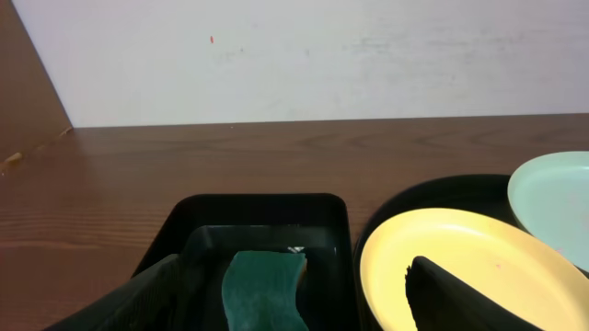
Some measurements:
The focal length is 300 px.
In the wrist view, the vertical jog that puts the tool tip in line with the green sponge at (260, 279) is 13cm down.
The sideways correction needed to align the end effector with the yellow plate at (500, 260) is 20cm right.
The approach depth from the fingertips to the green sponge at (260, 279) is about 11cm.
Only counting the approach direction, the yellow plate at (500, 260) is forward of the fingertip plane by 15cm.
